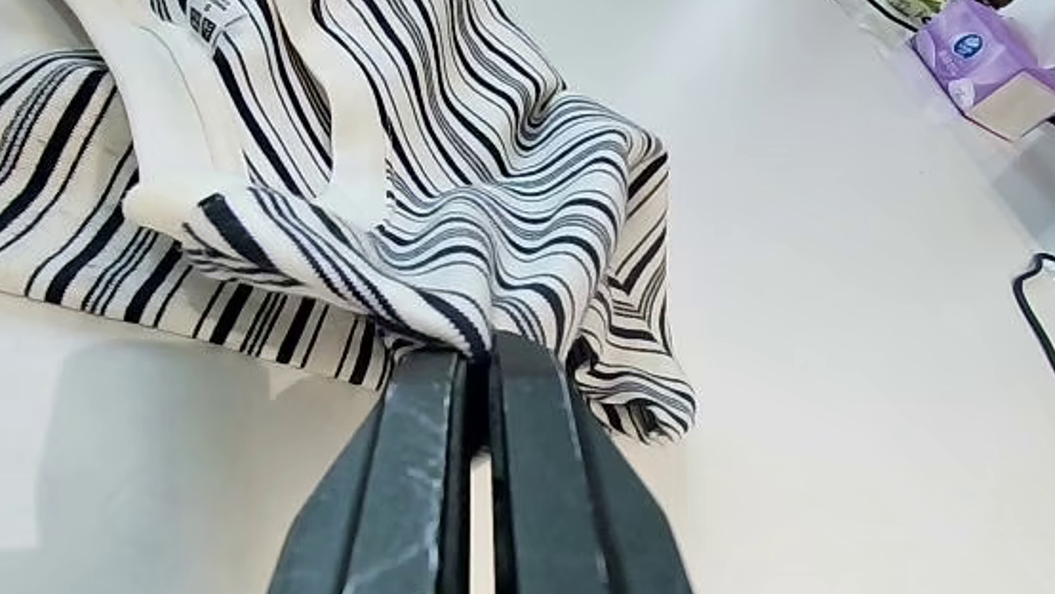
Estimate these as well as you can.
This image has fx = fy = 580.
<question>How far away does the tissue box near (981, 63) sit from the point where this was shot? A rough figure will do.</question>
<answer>About 56 cm from the camera.</answer>
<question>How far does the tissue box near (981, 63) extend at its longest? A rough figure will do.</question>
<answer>Best guess, 15 cm.</answer>
